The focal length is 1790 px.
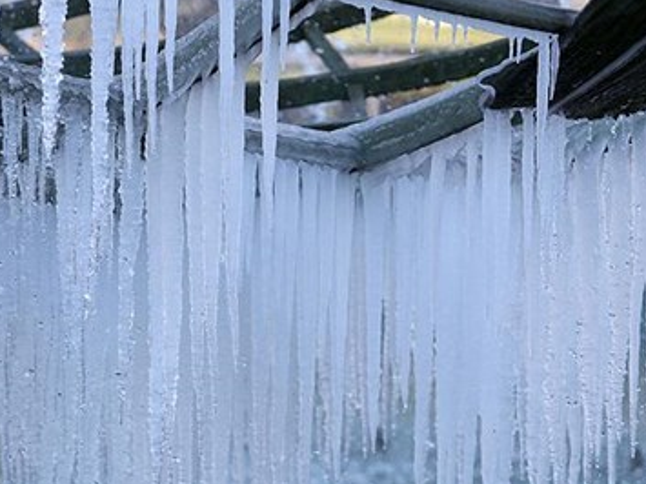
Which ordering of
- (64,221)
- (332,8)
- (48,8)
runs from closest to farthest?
(48,8) → (64,221) → (332,8)

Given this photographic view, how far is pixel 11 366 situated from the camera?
623 centimetres

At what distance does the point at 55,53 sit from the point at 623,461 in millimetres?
15058

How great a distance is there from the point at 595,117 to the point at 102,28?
1810mm

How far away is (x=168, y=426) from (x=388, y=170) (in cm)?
113

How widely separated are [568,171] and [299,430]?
4.21 ft

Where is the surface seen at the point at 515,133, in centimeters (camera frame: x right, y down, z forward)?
(58, -33, 537)

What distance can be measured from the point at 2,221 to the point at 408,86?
4056mm

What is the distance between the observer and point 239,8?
166 inches

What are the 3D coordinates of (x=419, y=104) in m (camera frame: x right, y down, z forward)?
(0.29, -0.42, 5.43)

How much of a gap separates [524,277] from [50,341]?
1.62m

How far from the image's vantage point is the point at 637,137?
17.5 ft

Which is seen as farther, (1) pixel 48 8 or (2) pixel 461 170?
(2) pixel 461 170

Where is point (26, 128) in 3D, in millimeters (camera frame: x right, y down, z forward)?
(-869, -333, 5286)

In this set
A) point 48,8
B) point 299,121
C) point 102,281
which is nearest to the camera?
point 48,8

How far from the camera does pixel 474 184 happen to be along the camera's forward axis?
5.31 metres

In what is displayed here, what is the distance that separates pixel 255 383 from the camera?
5.71 metres

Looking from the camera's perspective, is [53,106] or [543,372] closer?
[53,106]

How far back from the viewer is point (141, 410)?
5593mm

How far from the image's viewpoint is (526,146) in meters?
4.90

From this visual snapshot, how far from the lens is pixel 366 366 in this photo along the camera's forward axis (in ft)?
19.9

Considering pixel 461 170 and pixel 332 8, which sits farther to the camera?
pixel 332 8

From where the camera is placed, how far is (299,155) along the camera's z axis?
554cm
